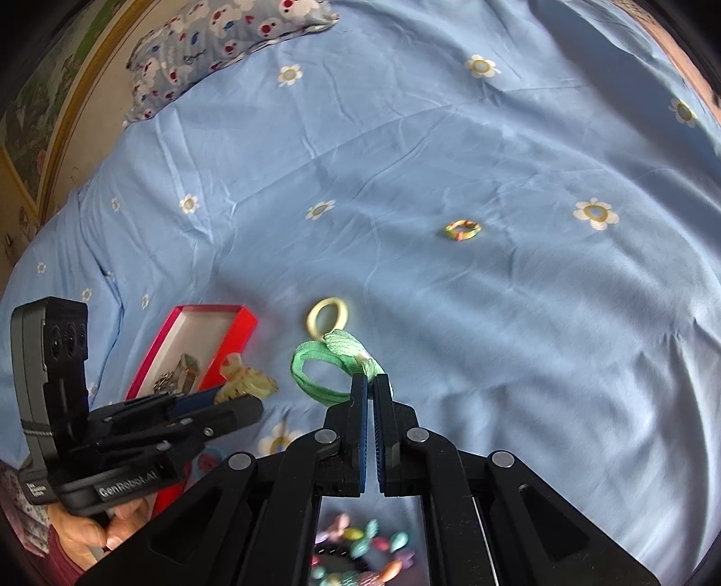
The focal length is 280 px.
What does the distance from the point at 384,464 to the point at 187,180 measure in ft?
2.054

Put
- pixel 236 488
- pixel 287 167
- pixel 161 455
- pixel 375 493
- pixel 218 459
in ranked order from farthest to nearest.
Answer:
pixel 287 167 > pixel 218 459 > pixel 375 493 > pixel 161 455 > pixel 236 488

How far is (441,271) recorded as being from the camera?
206mm

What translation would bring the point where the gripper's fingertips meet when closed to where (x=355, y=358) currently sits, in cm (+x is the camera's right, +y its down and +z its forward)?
(-0.7, -1.3, 0.6)

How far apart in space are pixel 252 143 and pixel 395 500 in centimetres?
55.7

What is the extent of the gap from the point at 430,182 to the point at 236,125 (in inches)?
15.72

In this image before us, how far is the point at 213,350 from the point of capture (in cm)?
30.1

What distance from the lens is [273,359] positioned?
0.243m

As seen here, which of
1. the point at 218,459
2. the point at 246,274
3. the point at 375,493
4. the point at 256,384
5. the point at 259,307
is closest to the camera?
the point at 375,493

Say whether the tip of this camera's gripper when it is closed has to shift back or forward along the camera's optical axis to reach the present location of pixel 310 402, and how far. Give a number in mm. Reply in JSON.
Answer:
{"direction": "forward", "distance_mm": 70}

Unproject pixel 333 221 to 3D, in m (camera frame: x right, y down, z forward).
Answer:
(-0.041, -0.109, 0.328)

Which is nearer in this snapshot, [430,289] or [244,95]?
[430,289]

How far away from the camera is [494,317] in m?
0.161

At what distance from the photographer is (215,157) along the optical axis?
43.5cm

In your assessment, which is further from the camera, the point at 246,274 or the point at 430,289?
the point at 246,274

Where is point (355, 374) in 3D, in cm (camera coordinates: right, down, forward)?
(-0.5, 2.9, 12.2)

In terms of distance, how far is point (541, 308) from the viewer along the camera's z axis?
149 mm

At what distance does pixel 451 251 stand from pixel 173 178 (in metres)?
0.589

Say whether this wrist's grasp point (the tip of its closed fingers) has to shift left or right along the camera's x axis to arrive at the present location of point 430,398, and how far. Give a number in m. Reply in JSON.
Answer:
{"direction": "right", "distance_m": 0.038}

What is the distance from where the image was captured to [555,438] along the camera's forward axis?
0.107 m

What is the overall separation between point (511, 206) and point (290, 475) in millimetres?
265

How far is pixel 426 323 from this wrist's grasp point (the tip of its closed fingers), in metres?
0.069

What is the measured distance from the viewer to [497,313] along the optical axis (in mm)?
162

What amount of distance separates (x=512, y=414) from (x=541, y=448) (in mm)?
26

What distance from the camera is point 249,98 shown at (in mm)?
375

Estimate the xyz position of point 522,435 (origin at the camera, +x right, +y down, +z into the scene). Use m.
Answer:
(0.082, 0.066, 0.118)

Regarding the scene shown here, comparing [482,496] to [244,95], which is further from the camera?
[244,95]
